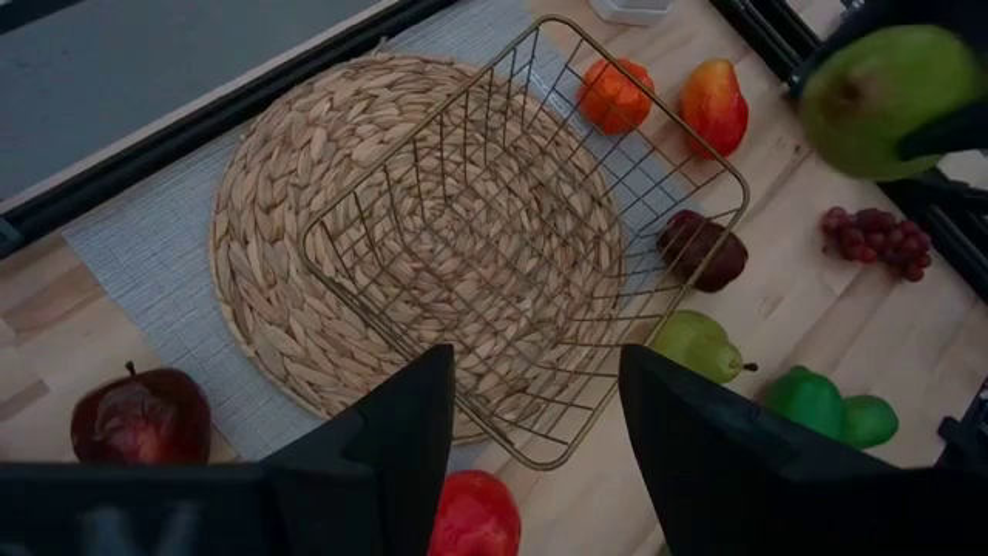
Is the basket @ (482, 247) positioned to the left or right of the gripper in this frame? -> Left.
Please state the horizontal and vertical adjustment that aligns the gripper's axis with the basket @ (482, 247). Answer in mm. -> Left: 25 millimeters and down: 74 millimeters.
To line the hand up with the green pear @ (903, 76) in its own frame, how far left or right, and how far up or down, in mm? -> Right: 170 millimeters and up: 66 millimeters.
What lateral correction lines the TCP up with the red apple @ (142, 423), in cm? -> Left: 23.8 centimeters.
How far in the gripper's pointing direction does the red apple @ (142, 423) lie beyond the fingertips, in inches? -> 6.7 inches.
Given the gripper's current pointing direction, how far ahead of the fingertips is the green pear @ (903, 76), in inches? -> 5.6 inches.
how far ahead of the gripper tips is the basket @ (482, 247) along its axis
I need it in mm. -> 354 millimeters.
